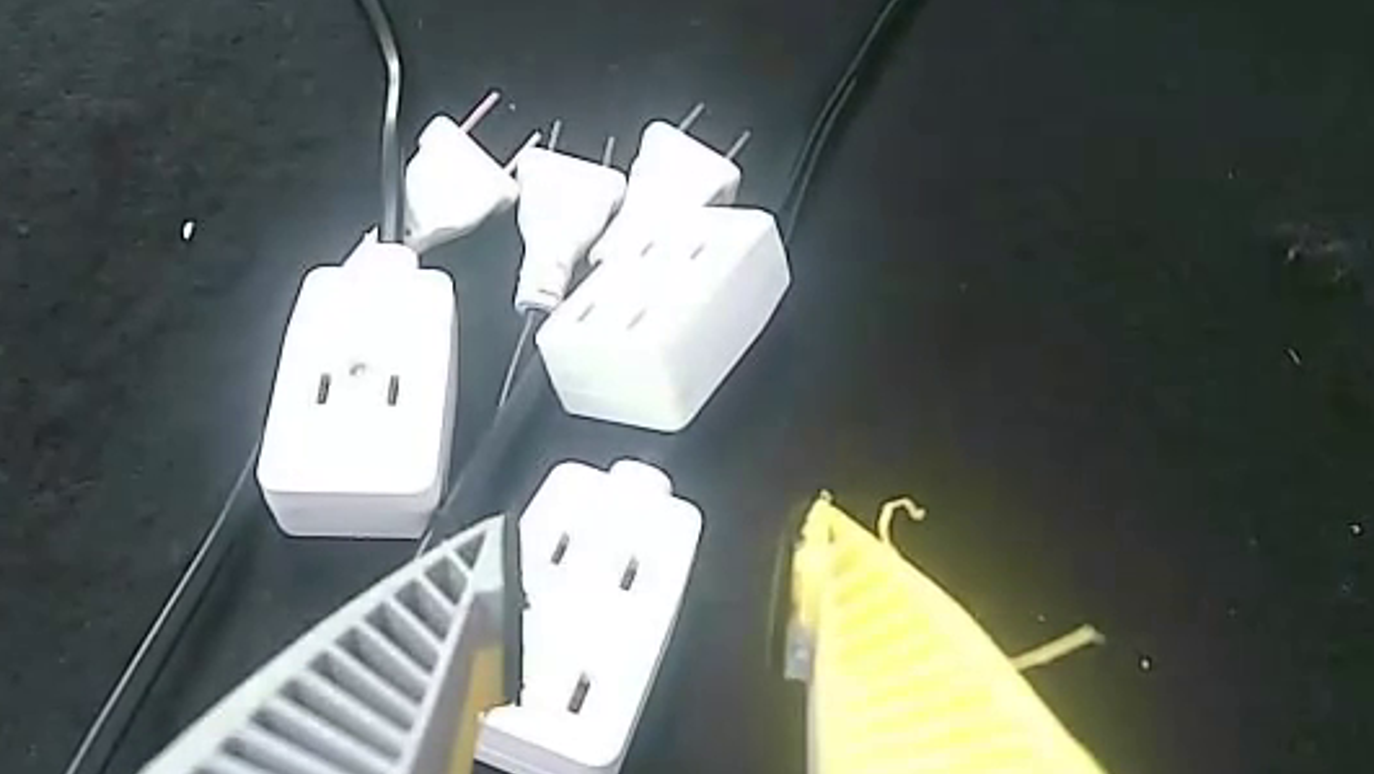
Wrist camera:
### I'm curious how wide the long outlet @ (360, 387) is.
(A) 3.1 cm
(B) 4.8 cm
A

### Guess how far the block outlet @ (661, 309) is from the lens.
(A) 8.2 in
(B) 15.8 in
A

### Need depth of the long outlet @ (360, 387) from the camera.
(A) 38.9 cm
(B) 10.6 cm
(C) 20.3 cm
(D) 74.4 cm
C

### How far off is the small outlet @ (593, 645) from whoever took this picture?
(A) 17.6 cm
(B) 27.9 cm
A

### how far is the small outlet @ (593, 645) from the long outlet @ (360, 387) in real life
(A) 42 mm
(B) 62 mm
B

